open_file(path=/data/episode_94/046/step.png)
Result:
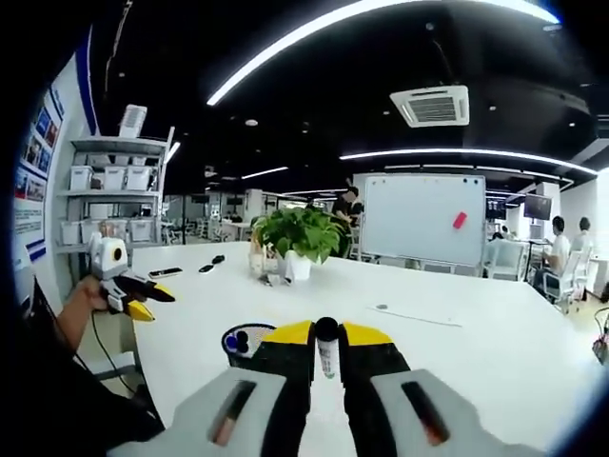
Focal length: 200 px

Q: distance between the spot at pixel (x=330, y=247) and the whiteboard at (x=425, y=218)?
79.2 cm
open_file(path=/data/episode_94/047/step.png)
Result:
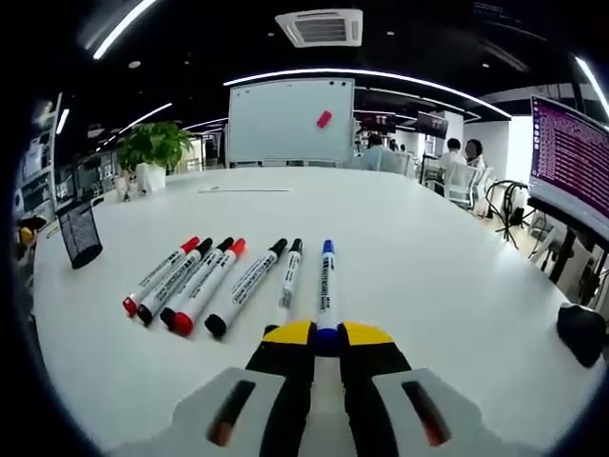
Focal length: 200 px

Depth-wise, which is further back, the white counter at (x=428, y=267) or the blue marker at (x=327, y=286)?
The white counter
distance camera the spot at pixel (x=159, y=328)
10.4 cm
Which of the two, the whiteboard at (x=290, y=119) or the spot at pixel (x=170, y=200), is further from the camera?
The whiteboard at (x=290, y=119)
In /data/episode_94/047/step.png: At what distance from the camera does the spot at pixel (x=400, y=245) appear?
24.1 cm
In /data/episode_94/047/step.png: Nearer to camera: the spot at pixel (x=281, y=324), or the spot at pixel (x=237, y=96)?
The spot at pixel (x=281, y=324)
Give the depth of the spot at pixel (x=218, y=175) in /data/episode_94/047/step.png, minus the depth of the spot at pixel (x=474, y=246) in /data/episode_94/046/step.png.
-20.2 cm
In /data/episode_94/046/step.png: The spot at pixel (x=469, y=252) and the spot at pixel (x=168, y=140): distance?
299.5 cm
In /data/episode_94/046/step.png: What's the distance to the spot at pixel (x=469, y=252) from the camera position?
103.5 cm
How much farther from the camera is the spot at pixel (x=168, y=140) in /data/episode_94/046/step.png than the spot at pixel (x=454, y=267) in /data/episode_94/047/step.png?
143.4 cm
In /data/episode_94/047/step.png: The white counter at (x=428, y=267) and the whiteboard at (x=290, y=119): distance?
130.7 cm
